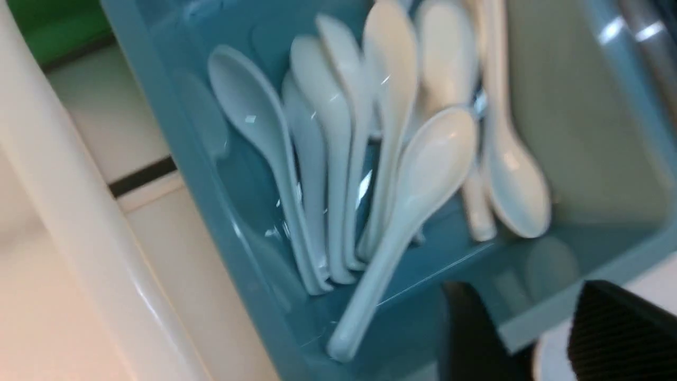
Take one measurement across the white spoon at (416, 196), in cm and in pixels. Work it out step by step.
Real span: about 15.1 cm
Edges: (331, 356), (465, 107)
Apparent span = sqrt((465 - 331)^2 + (356 - 107)^2) = 283 px
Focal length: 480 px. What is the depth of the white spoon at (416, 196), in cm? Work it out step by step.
Distance from the camera = focal length * real span / apparent span = 480 * 15.1 / 283 = 25.6 cm
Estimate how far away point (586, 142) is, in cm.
28.3
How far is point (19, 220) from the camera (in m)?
0.27
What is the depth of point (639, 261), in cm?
23.5
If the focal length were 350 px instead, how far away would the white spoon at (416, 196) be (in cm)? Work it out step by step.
Distance from the camera = focal length * real span / apparent span = 350 * 15.1 / 283 = 18.7 cm
